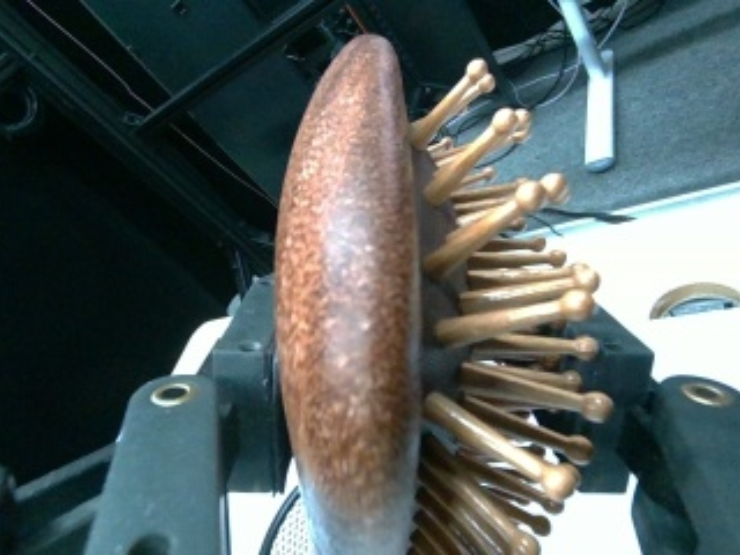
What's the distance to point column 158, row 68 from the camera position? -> about 1354 mm
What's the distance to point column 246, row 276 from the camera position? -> about 1578 mm
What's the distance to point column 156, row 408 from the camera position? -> about 70 mm
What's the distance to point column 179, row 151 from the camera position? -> about 1416 mm
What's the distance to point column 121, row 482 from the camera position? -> about 57 mm
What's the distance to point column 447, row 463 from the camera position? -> about 76 mm
